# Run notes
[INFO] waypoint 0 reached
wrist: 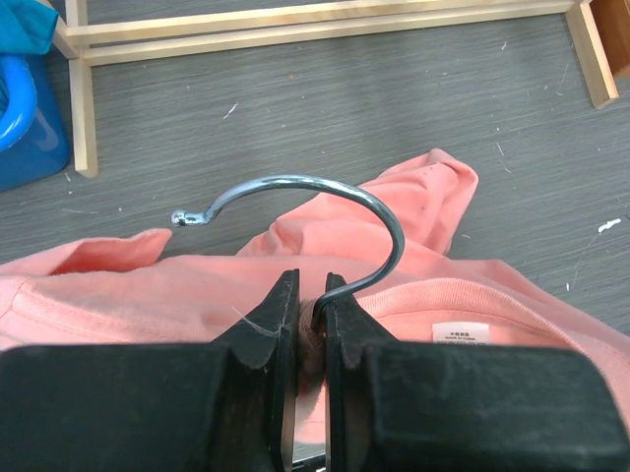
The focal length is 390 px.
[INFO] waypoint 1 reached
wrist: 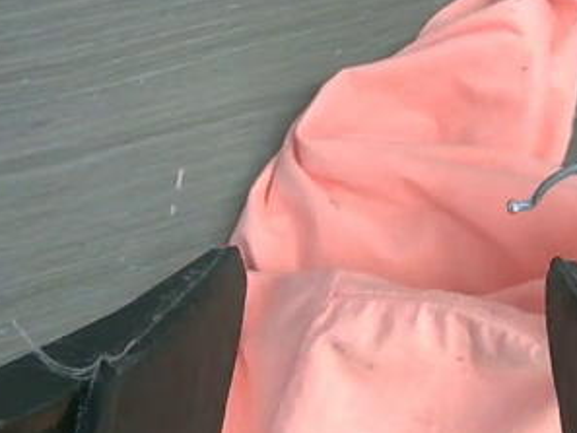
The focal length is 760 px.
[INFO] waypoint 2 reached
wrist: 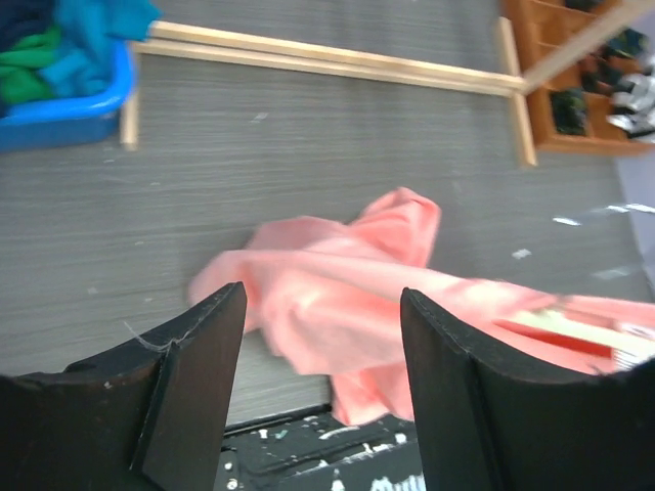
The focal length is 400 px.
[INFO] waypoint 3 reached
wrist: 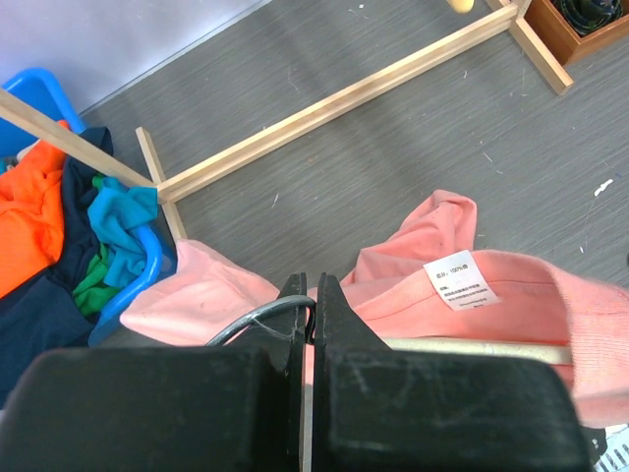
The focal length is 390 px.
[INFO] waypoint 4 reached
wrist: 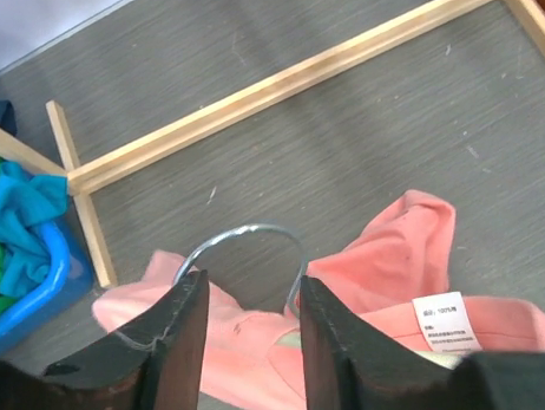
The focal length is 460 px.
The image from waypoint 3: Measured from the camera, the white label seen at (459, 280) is 18.5 centimeters away.
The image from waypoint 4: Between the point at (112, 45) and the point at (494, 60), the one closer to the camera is the point at (494, 60).
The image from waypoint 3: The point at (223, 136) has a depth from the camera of 62.2 centimeters.
